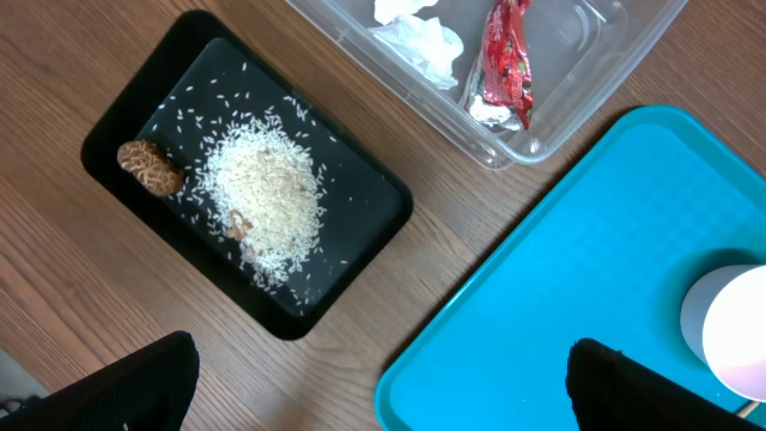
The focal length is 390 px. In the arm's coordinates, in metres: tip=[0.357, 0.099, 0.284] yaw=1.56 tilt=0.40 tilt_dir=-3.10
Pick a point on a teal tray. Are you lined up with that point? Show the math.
Teal tray: at (650, 217)
Spot straight below the gripper: (390, 234)
Gap right in the picture ≈ 0.251 m
Gap up in the picture ≈ 0.020 m
Picture right, in the arm's axes = (cos(yaw), sin(yaw)) = (cos(1.56), sin(1.56)) = (0.011, 1.000)
Picture up, in the arm's axes = (-sin(yaw), cos(yaw)) = (-1.000, 0.011)
Move = gap right * picture right + gap up * picture up = 0.251 * (0.011, 1.000) + 0.020 * (-1.000, 0.011) = (-0.017, 0.251) m
New position = tip + move = (0.357, 0.099) + (-0.017, 0.251) = (0.340, 0.350) m
Distance to move = sqrt((-0.017)^2 + 0.251^2) = 0.252 m
Lined up (within 0.02 m)? 0.252 >= 0.02, so no
